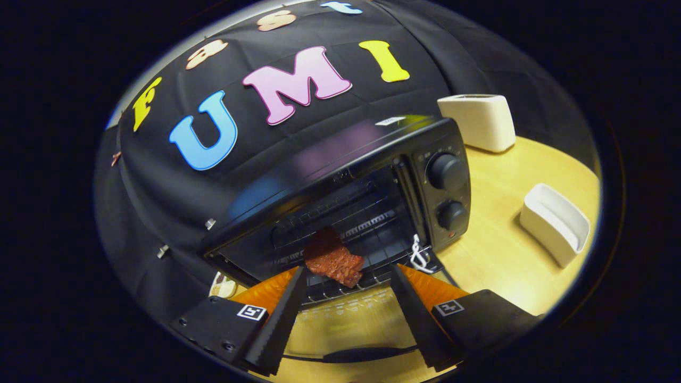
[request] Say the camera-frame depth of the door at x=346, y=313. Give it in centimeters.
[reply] around 19.1 centimeters
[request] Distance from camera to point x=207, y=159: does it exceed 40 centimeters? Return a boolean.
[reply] true
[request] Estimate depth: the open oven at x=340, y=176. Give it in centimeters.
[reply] around 12.5 centimeters
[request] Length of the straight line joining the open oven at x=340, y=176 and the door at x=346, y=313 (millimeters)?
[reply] around 212 millimeters
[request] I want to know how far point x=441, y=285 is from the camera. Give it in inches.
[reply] around 3.7 inches
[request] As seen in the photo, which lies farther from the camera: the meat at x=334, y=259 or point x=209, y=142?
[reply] point x=209, y=142
